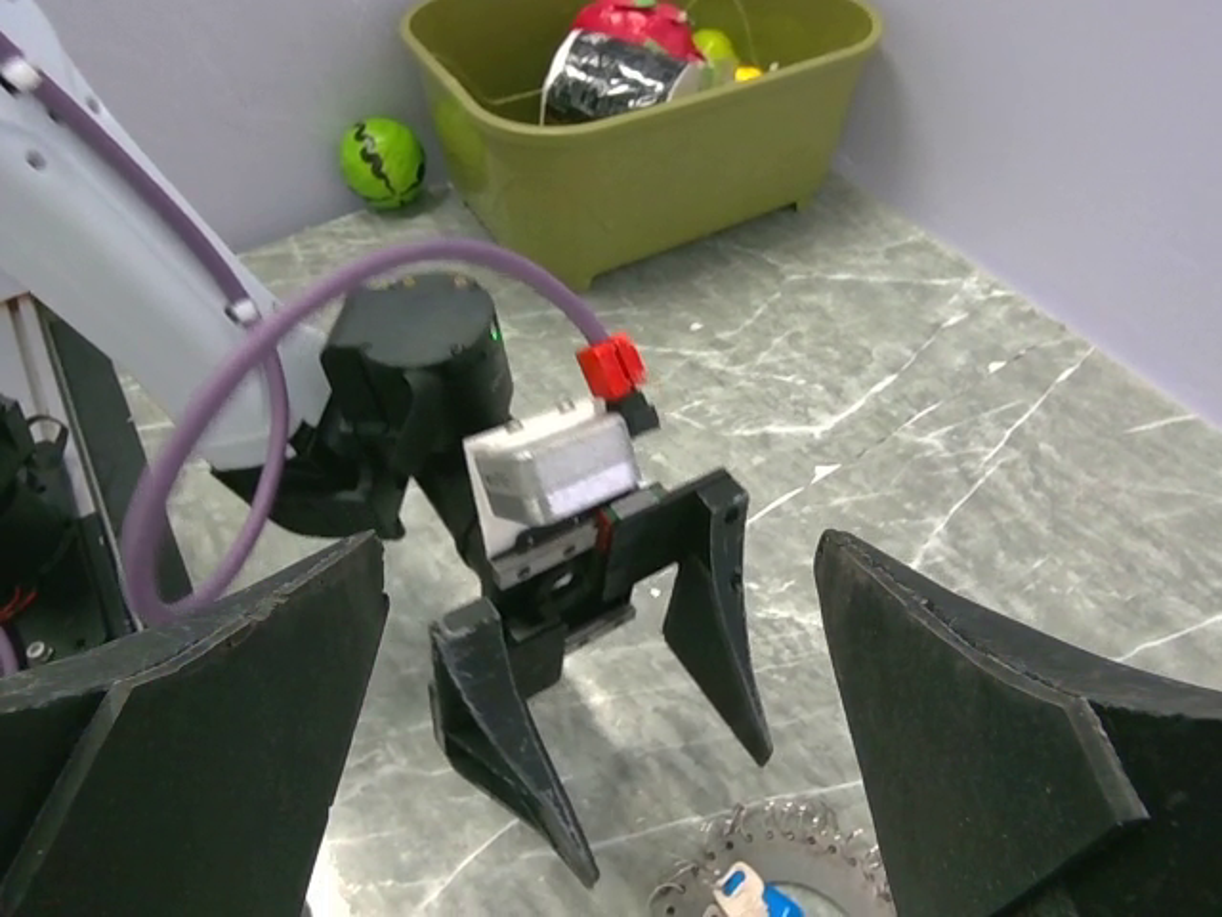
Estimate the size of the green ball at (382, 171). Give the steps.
Physical span ~ 8.2 cm
Edge pixels: (382, 119), (382, 209)
Span in pixels = 209 - 119 = 90 px
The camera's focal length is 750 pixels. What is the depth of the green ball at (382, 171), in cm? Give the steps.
Depth = focal length * physical span / span in pixels = 750 * 8.2 / 90 = 68.3 cm
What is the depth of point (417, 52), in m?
0.619
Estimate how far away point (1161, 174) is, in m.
0.545
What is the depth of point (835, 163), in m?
0.800
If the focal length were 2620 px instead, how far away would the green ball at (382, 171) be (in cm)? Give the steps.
Depth = focal length * physical span / span in pixels = 2620 * 8.2 / 90 = 238.7 cm
